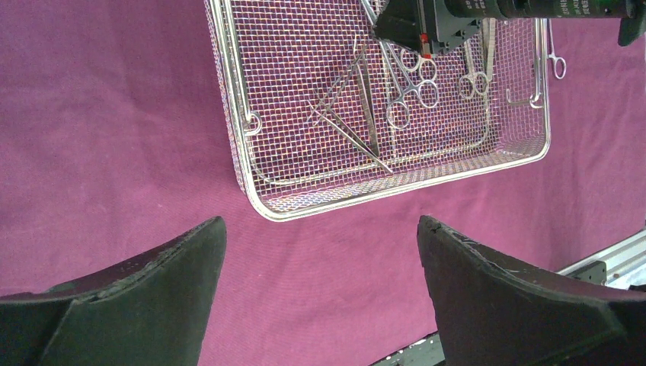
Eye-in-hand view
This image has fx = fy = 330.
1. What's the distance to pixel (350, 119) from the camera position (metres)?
0.330 m
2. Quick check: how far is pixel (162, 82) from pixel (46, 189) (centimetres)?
11.3 cm
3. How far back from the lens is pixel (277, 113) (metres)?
0.303 m
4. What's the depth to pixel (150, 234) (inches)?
10.3 in
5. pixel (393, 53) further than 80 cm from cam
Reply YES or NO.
NO
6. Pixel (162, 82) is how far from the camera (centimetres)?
25.9 cm
